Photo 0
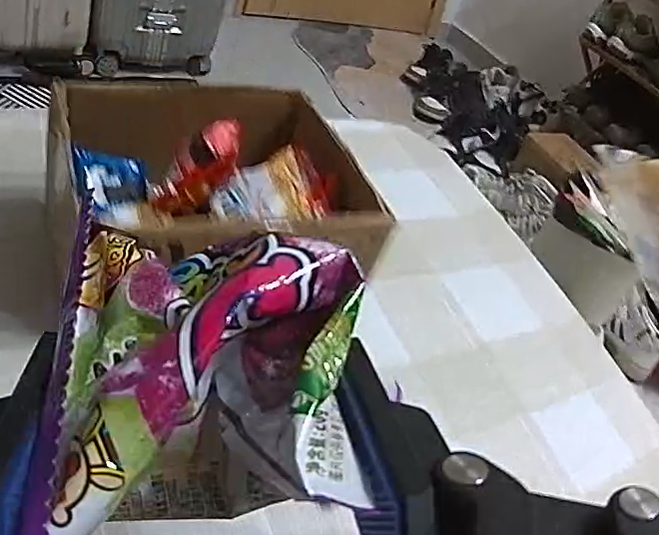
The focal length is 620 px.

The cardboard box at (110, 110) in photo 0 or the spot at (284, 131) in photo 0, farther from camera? The spot at (284, 131) in photo 0
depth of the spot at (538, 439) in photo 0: 0.520 m
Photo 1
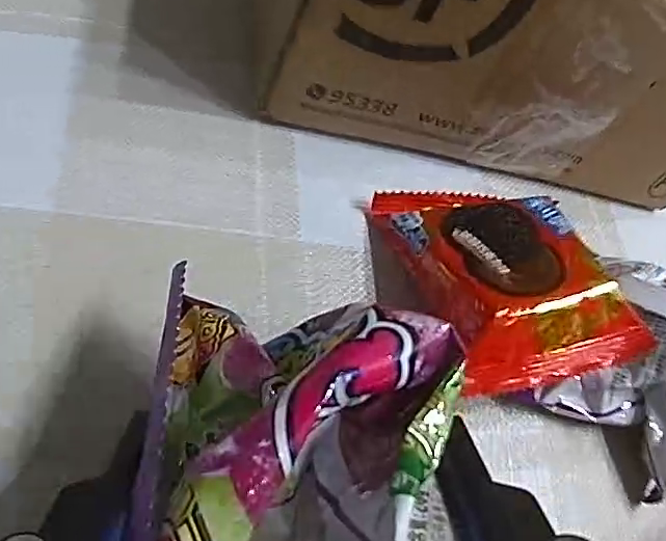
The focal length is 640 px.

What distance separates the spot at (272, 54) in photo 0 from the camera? 2.214 m
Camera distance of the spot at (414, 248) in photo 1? 0.223 m
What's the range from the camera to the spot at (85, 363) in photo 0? 0.103 m
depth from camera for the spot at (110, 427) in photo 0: 0.092 m
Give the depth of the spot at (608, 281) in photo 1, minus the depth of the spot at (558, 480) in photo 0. -0.284 m
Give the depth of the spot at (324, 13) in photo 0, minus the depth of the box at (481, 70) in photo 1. 2.483 m
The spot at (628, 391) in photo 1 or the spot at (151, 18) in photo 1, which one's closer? The spot at (628, 391) in photo 1
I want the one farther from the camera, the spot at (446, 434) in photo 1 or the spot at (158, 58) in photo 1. The spot at (158, 58) in photo 1
